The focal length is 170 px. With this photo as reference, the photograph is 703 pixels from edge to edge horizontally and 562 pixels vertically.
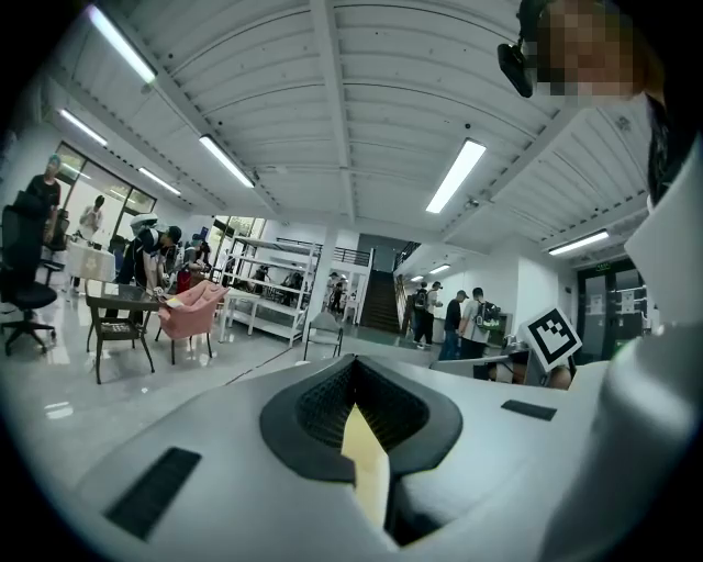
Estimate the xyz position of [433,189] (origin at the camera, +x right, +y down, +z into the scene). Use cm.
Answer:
(127.2, -141.1, 228.7)

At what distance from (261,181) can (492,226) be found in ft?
15.68

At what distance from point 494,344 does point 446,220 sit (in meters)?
2.64

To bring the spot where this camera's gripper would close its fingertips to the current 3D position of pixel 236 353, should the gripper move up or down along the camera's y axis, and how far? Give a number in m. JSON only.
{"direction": "down", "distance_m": 1.017}

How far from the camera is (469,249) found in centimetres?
354.3

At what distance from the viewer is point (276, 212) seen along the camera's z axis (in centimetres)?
380.1

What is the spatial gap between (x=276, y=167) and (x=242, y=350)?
277.3 cm

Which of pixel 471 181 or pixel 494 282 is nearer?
pixel 471 181

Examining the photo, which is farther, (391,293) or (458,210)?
(391,293)

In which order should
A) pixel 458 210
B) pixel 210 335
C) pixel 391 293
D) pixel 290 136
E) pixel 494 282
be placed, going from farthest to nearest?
pixel 391 293, pixel 494 282, pixel 458 210, pixel 210 335, pixel 290 136

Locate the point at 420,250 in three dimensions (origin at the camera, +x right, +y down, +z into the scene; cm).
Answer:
(208.7, -85.6, 489.1)

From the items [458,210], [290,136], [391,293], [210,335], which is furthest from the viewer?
[391,293]

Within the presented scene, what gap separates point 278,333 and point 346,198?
2.83 m

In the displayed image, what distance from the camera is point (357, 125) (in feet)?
4.96

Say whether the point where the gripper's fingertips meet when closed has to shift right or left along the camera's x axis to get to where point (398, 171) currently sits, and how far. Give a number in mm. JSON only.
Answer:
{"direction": "right", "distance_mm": 656}

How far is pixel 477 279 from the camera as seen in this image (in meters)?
3.72

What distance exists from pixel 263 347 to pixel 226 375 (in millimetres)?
1072

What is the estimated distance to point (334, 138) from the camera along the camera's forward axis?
1.75 metres

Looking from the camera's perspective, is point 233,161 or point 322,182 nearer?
point 233,161

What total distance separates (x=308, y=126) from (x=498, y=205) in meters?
3.07

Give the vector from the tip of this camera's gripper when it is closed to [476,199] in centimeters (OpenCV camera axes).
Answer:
(172.5, -116.9, 177.2)

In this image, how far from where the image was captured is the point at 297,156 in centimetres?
213.7

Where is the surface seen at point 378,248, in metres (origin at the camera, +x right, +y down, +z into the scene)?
(0.923, -1.076, 5.875)

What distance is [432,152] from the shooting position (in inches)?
64.19

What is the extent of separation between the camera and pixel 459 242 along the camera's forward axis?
3616mm

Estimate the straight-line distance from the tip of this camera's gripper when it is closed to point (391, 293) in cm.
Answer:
534.3

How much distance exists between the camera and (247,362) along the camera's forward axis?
5.967 feet
